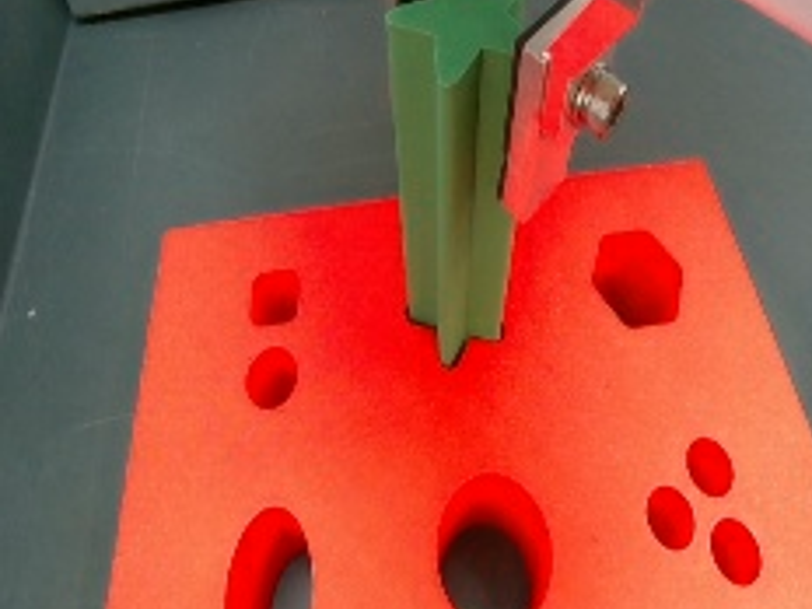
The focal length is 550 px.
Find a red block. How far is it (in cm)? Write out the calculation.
Pixel: (638, 428)
Opposite edges: (138, 423), (806, 423)
Apparent size = 806 - 138 = 668 px
Actual size ≈ 22.7 cm
Depth = focal length * actual size / apparent size = 550 * 22.7 / 668 = 18.7 cm
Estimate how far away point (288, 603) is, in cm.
20.5
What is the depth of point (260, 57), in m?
0.342
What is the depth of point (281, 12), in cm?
36.2
